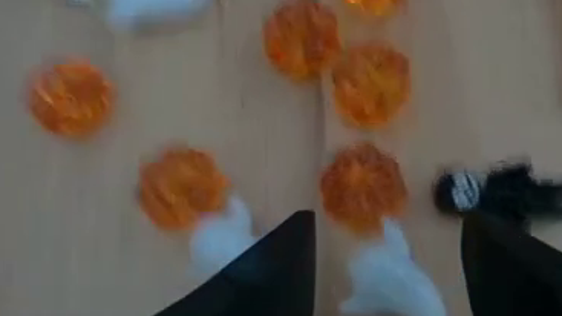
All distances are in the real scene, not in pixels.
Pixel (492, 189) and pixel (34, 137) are 0.134 m apart.
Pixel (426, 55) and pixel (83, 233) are 0.113 m apart.
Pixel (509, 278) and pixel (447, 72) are 0.082 m apart.
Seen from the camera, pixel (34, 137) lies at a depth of 0.159 m.
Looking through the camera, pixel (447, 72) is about 0.145 m away.
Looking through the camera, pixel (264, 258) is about 0.082 m away.
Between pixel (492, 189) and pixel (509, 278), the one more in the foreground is pixel (509, 278).
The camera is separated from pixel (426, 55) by 0.148 m.
